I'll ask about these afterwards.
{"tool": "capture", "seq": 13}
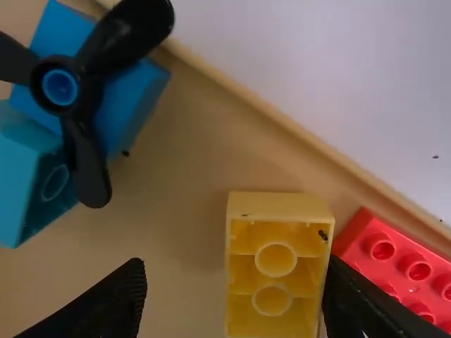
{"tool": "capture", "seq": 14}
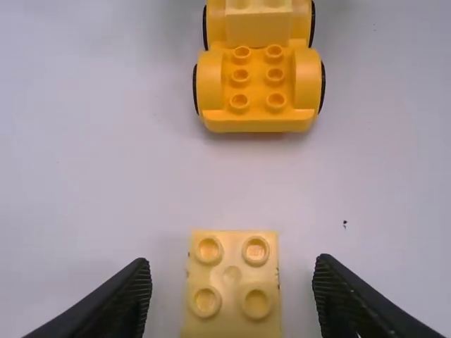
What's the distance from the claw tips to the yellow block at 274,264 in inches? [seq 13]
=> 0.7
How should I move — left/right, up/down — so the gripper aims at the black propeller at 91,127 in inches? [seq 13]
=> left: 1.6 and up: 1.9
